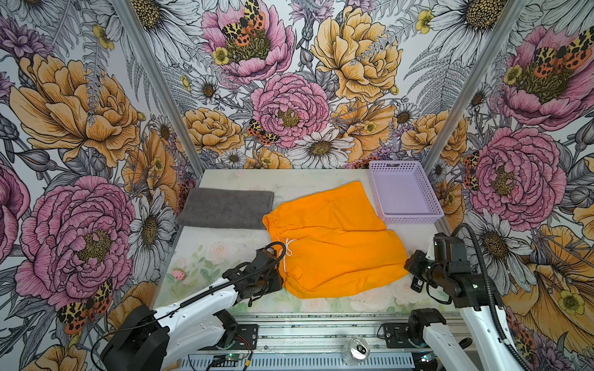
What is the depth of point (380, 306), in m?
0.826
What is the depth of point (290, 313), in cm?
80.5
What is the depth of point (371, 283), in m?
0.790
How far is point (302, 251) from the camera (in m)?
0.929
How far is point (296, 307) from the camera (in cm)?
81.7
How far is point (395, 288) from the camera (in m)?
0.856
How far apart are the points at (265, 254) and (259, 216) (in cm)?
35.2
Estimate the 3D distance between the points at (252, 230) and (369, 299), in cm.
53.2
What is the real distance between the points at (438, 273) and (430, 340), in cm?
19.4
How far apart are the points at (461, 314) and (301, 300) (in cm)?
49.4
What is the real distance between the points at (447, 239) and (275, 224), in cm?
62.2
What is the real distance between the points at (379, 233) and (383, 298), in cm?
23.7
